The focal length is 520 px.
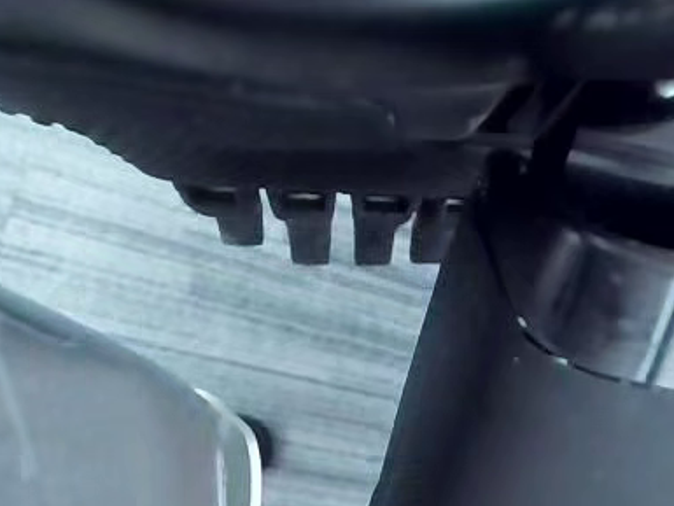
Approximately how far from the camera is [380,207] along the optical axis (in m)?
0.114

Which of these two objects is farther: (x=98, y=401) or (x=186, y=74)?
(x=98, y=401)

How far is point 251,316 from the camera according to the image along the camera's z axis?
51.5 centimetres

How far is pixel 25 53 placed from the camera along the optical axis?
0.171 feet

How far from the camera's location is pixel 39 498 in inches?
3.52

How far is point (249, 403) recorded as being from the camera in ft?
1.589

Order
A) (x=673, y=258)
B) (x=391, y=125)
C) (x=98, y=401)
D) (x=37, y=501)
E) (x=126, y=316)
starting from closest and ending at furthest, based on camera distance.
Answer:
(x=673, y=258) → (x=391, y=125) → (x=37, y=501) → (x=98, y=401) → (x=126, y=316)

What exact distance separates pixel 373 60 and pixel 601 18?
1.9 cm

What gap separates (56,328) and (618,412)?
0.111 m

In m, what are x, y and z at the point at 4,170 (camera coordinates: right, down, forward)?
(-0.291, -0.068, 0.511)

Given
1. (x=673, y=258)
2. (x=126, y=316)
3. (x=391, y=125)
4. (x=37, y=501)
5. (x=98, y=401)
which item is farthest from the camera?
(x=126, y=316)

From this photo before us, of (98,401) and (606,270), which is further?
(98,401)

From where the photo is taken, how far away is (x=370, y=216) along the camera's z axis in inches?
4.63

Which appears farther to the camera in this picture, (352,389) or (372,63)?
(352,389)

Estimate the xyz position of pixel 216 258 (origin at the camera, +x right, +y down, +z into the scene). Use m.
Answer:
(-0.117, 0.007, 0.528)

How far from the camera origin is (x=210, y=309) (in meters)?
0.508

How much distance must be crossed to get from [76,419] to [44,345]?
0.015 meters

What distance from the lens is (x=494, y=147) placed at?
0.062 meters

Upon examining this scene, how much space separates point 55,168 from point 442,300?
54.6 centimetres

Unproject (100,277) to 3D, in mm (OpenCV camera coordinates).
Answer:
(-211, 25, 495)

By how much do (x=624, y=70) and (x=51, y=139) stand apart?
0.568 meters

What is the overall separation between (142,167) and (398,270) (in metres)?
0.496

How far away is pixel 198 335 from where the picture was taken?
497mm
